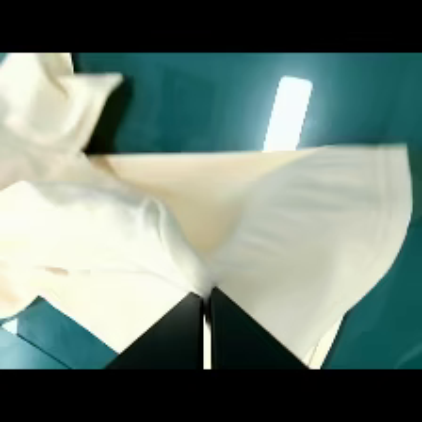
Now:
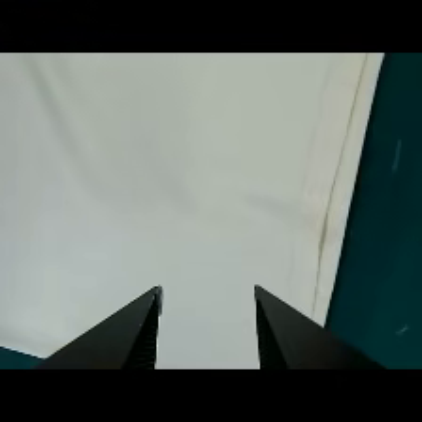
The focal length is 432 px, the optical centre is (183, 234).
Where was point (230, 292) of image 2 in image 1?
out of view
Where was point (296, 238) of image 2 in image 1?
out of view
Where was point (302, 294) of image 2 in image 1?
out of view
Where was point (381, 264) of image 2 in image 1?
out of view
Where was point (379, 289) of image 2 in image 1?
out of view
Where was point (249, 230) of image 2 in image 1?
out of view
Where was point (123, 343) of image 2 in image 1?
on the gripper
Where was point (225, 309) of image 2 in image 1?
out of view
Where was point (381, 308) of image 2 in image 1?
out of view
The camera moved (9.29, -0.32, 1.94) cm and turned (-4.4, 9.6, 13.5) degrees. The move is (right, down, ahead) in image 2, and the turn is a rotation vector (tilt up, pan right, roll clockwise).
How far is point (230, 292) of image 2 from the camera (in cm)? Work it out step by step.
In image 1: out of view, so can't triangulate
Depth ≈ 33.9 cm
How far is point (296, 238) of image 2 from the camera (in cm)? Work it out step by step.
In image 1: out of view, so can't triangulate
Depth ≈ 30.7 cm
